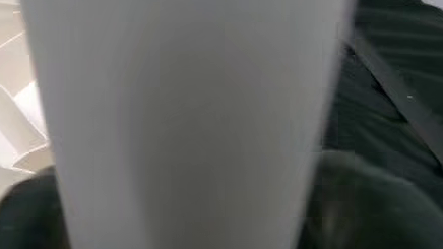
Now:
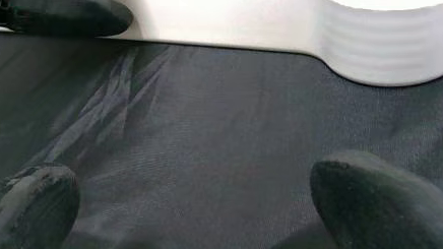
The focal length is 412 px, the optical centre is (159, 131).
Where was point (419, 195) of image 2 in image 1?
on the gripper
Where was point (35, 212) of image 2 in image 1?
on the gripper
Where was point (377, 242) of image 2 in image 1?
on the gripper
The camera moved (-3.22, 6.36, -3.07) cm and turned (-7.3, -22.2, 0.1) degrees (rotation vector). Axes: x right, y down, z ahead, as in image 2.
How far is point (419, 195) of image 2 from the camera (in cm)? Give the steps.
In image 1: it moves with the camera, so can't triangulate
Depth by eye ≈ 7.0 cm
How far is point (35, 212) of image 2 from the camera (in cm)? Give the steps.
In image 1: it moves with the camera, so can't triangulate
Depth by eye ≈ 7.8 cm
